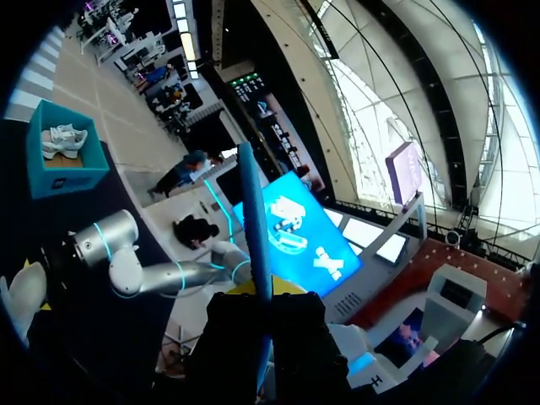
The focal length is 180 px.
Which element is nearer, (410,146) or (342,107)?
(410,146)

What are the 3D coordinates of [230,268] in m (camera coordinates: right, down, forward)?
(-0.116, 0.191, 0.521)

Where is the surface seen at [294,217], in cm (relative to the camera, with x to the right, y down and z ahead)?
(21.8, 8.6, 145.2)

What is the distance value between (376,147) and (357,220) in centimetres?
265.6

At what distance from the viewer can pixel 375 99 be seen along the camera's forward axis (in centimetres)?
370.5

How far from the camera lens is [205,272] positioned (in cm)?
56.2

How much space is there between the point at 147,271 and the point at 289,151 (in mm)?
6279

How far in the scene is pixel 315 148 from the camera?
599.0 centimetres

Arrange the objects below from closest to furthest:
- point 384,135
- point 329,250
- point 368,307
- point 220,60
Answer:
point 329,250 < point 368,307 < point 384,135 < point 220,60

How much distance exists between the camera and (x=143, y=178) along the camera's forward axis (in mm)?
2635

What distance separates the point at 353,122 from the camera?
4.769 m

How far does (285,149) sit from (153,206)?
488.6 cm

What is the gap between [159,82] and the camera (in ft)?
14.380

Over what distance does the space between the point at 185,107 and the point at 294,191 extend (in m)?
6.298

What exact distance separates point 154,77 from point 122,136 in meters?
3.401

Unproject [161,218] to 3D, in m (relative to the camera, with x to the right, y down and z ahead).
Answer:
(-1.760, 0.187, 2.571)

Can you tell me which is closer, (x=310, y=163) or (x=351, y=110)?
(x=351, y=110)

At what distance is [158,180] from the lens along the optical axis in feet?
10.542

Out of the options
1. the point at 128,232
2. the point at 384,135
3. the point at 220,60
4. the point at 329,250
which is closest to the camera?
the point at 128,232

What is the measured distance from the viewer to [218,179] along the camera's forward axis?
21.427 ft

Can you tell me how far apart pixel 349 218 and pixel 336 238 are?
2711 millimetres

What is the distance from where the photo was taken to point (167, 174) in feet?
9.553

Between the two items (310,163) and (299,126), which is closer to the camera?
(299,126)
